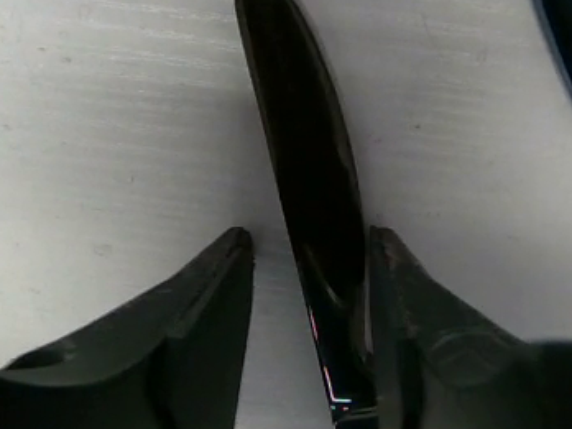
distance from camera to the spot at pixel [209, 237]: 0.152 meters
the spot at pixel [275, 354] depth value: 0.167 meters
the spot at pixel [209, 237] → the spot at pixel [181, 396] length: 0.073 meters
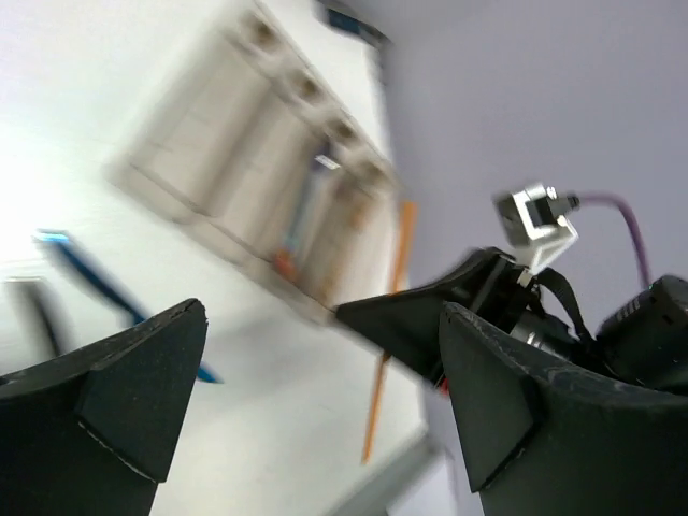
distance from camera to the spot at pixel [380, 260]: 0.657 meters
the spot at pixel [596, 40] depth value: 0.542 meters
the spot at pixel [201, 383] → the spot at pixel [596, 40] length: 0.639 meters
